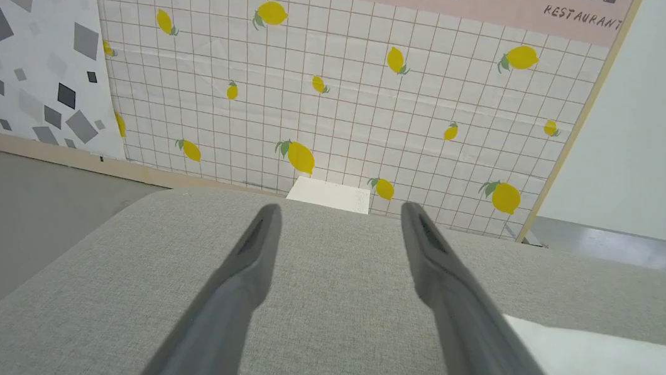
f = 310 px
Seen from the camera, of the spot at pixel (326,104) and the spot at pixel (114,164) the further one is the spot at pixel (114,164).
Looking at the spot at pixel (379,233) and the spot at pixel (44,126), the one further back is the spot at pixel (44,126).
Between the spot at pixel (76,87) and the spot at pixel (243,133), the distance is 53.1 cm.
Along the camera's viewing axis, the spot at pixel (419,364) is 22.2 cm out.
